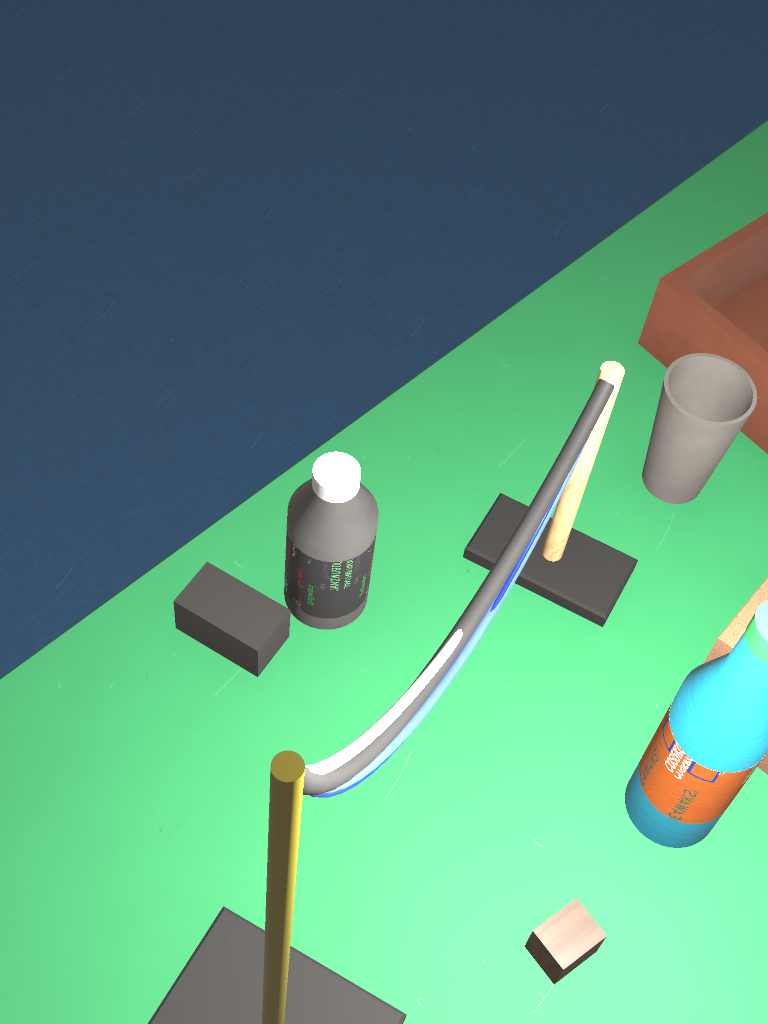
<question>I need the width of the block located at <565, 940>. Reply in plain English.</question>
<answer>1.7 inches or so.</answer>
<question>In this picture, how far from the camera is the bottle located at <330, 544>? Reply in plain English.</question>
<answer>That's 34.0 inches.</answer>
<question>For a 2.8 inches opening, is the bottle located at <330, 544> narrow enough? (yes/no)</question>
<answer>Yes</answer>
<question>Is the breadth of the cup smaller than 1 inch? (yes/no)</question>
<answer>No</answer>
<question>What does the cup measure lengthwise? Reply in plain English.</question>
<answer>That's around 4.6 inches.</answer>
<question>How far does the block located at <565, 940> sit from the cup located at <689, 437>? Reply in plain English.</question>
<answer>About 14.0 inches apart.</answer>
